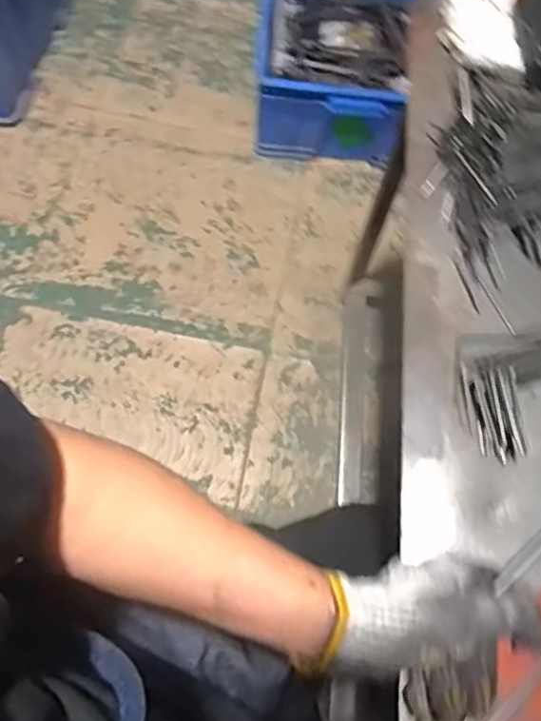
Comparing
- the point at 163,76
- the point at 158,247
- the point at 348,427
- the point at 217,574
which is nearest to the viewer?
the point at 217,574

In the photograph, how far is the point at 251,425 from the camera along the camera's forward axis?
1225mm

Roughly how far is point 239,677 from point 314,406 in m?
0.721

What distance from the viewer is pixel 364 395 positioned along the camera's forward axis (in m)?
1.234

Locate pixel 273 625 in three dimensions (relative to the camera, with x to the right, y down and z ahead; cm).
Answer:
(0.2, 14.7, 37.5)

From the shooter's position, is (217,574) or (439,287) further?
(439,287)

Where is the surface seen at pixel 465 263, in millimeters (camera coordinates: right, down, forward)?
(167, -83, 538)

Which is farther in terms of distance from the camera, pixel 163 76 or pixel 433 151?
pixel 163 76

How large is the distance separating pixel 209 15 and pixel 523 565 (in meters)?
1.549

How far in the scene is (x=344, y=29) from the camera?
1.551 metres

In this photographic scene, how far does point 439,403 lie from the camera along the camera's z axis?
51.0 cm

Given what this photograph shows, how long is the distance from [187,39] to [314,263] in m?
0.690

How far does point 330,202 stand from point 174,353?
0.490m

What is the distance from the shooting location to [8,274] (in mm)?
1302

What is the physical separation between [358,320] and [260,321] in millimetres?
199

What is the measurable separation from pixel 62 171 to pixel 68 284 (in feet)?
0.886

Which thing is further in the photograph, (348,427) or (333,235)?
(333,235)

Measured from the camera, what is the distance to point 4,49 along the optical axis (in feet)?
4.323

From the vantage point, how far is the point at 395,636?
368mm

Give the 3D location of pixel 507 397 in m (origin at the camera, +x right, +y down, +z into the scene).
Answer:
(0.187, 0.029, 0.501)

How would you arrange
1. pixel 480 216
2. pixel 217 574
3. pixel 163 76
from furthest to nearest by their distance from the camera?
1. pixel 163 76
2. pixel 480 216
3. pixel 217 574

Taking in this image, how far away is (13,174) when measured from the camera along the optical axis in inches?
53.91

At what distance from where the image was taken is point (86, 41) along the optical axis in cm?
153.5
